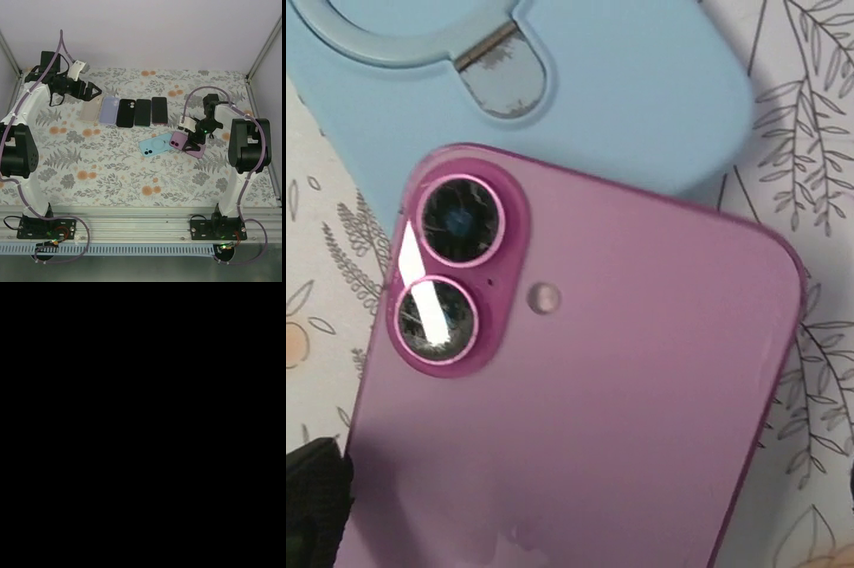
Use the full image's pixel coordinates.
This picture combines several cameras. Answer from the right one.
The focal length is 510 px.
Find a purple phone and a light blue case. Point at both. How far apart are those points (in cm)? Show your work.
Purple phone: pixel (587, 392), depth ≈ 8.8 cm
Light blue case: pixel (598, 83), depth ≈ 9.6 cm
Gap across the image ≈ 5.7 cm
Depth gap = 9.6 - 8.8 = 0.8 cm
Straight-line distance = sqrt(gap across the image^2 + depth gap^2) = sqrt(5.7^2 + 0.8^2) = 5.8 cm
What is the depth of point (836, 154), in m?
0.102
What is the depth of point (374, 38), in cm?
10.1
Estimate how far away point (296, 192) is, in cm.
11.5
